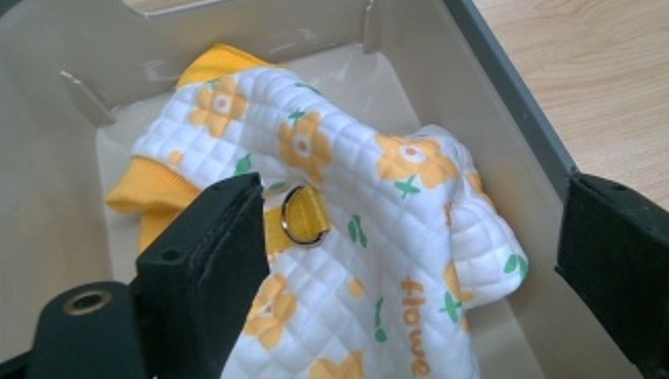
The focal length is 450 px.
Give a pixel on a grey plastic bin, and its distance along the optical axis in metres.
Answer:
[21,83], 0.199 metres

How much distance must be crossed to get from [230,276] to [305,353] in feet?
0.312

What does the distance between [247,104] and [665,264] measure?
177 millimetres

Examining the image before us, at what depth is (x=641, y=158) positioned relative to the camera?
9.64 inches

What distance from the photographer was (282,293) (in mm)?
178

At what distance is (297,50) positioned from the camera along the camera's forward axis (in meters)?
0.268

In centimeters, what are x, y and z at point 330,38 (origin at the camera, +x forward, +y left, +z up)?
(26.6, 0.2, 9.0)

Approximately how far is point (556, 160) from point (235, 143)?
136 mm

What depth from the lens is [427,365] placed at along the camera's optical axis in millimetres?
127

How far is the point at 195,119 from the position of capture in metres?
0.219

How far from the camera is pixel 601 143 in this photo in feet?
0.818

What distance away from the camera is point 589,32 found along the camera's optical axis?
0.283 m

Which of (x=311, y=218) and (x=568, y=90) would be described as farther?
(x=568, y=90)

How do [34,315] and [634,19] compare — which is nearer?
[34,315]

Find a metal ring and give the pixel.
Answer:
(303, 216)

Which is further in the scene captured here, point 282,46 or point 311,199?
point 282,46

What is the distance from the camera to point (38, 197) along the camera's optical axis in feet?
0.611

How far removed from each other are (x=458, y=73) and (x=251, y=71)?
9.5 cm

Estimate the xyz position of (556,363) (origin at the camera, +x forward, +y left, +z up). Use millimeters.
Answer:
(185, -94, -74)
